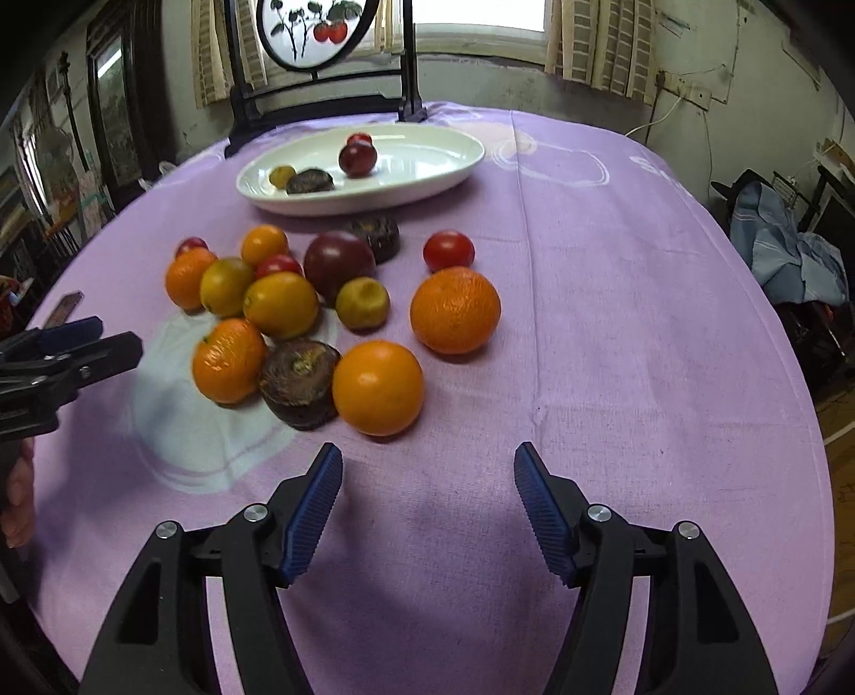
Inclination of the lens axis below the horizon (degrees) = 51
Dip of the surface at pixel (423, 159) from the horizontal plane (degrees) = 4
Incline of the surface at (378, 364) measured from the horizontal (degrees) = 7
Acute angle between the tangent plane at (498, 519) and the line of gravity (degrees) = 90
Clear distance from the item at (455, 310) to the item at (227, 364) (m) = 0.071
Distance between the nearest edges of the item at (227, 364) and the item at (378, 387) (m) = 0.044
